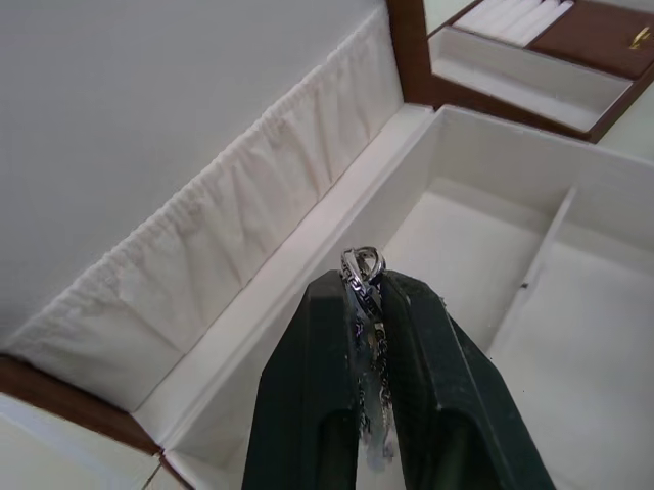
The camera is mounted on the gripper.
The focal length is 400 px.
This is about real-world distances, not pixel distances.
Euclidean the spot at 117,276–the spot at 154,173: 3.6 centimetres
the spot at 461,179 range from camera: 25.3 centimetres
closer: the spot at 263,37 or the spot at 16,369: the spot at 16,369
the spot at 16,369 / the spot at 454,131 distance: 22.6 centimetres
